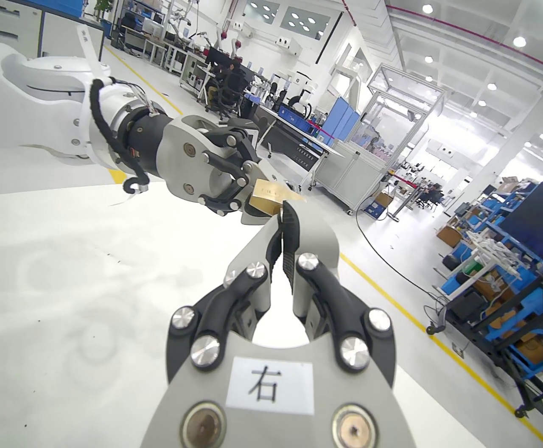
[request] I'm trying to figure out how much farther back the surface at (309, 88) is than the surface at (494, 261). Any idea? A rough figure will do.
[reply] Around 6 ft
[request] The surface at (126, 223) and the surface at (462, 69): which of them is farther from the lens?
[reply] The surface at (462, 69)
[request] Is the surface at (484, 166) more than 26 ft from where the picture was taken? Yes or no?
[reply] No
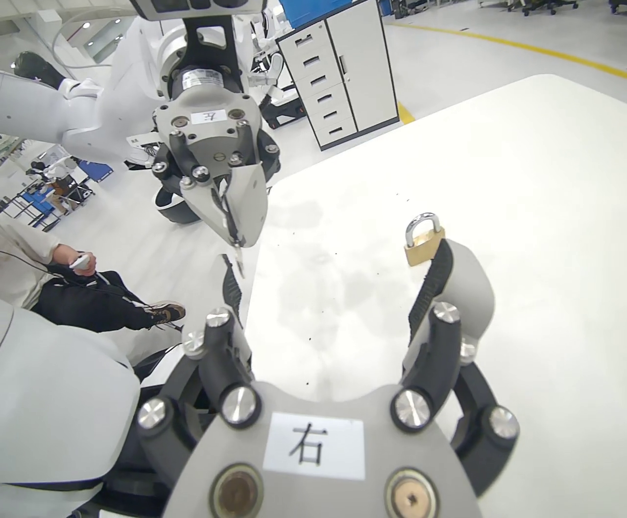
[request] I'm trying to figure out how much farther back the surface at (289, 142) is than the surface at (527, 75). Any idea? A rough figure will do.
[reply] Around 3 ft
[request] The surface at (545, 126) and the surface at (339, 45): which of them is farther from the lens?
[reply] The surface at (339, 45)
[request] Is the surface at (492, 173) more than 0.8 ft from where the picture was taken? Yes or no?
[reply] Yes
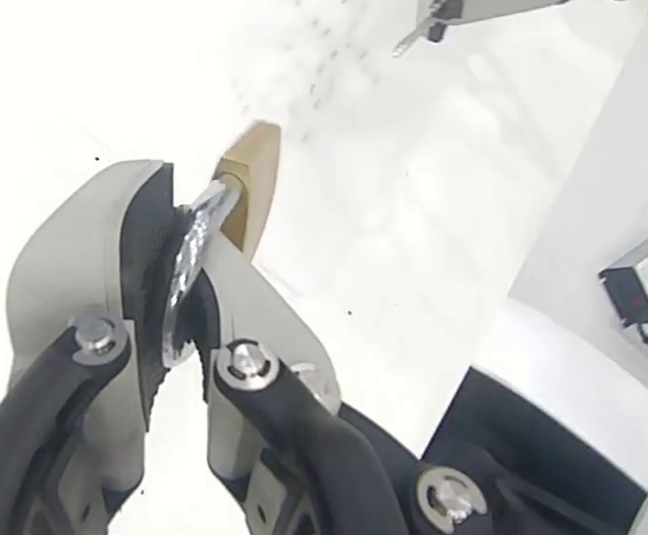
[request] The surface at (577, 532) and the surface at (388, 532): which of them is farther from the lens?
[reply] The surface at (577, 532)
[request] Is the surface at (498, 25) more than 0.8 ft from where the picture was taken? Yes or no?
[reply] Yes
